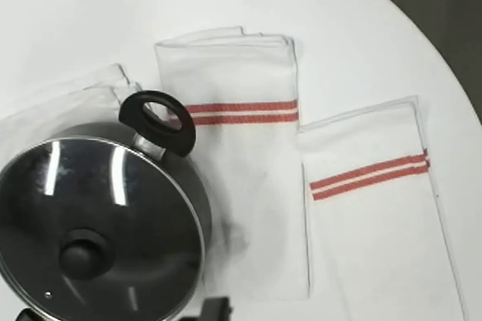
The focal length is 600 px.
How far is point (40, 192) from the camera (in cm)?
64.9
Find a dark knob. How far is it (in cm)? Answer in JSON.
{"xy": [86, 254], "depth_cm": 62.5}
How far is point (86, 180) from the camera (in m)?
0.636
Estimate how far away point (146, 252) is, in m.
0.666
